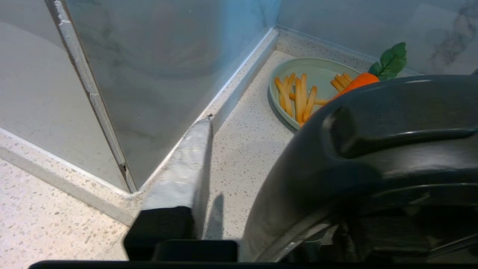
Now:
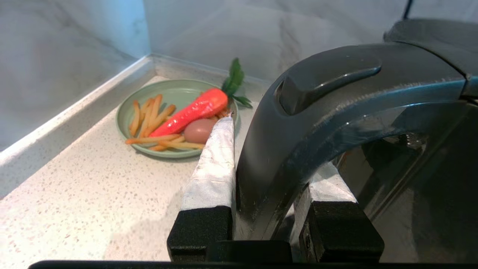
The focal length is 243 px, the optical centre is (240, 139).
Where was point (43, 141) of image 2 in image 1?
[215, 117]
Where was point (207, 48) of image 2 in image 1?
[362, 26]
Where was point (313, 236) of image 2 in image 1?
on the gripper
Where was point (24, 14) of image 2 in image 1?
out of view
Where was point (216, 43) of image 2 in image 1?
[376, 22]
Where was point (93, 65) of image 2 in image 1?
[248, 34]
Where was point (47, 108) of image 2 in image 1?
[219, 79]
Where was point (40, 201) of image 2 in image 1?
[224, 182]
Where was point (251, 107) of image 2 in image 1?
hidden
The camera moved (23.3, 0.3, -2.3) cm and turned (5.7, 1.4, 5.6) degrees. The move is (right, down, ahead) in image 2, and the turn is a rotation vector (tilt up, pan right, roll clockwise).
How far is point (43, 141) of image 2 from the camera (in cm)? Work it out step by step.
In image 1: (215, 117)
Lens distortion: small
With the camera's turn undone = (215, 117) rotated by (-5.7, -1.4, -5.6) degrees = (208, 144)
Parallax in x = 208 - 43 = 165 px
Pixels from centre = 208 - 240 = -32 px
Depth = (focal length × move right - pixels from centre × move ahead) / parallax = (243 × 23.3 - (-32) × (-2.3)) / 165 = (5661.9 - 73.6) / 165 = 5588.3 / 165 = 33.9 cm
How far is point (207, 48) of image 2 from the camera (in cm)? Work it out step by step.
In image 1: (362, 26)
Lens distortion: small
With the camera's turn undone = (362, 26) rotated by (-5.7, -1.4, -5.6) degrees = (340, 45)
Parallax in x = 340 - 207 = 133 px
Pixels from centre = 340 - 240 = 100 px
Depth = (focal length × move right - pixels from centre × move ahead) / parallax = (243 × 23.3 - 100 × (-2.3)) / 133 = (5661.9 - (-230)) / 133 = 5891.9 / 133 = 44.3 cm
